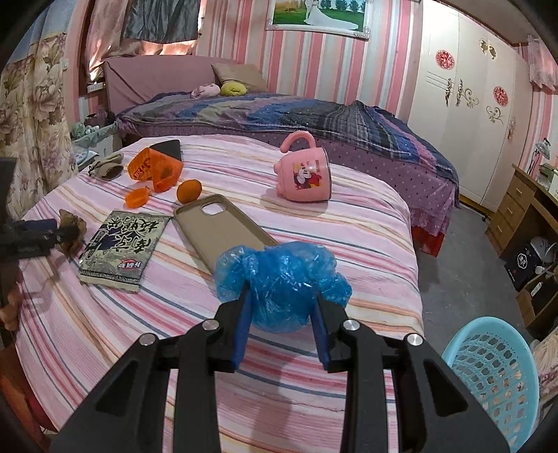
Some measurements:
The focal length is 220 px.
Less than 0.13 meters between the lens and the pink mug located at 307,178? No.
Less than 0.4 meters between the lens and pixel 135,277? Yes.
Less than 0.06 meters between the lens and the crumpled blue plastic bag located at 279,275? No.
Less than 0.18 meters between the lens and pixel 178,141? No.
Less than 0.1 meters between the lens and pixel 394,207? No.
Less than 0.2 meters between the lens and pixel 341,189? No.
